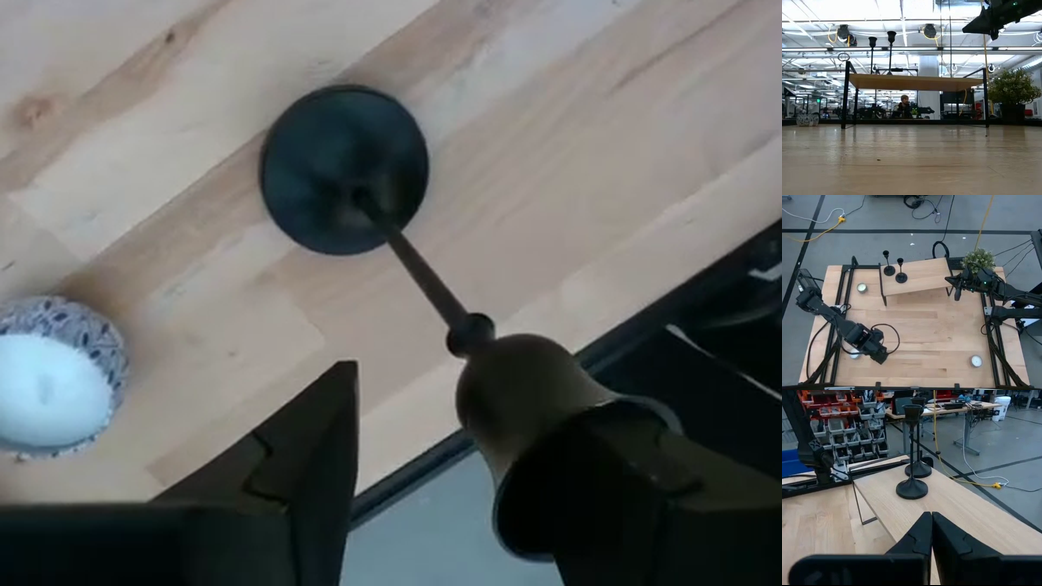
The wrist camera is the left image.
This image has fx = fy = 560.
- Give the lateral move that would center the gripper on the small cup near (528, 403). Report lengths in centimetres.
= right 1.1
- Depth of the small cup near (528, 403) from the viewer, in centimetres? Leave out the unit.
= 7.9
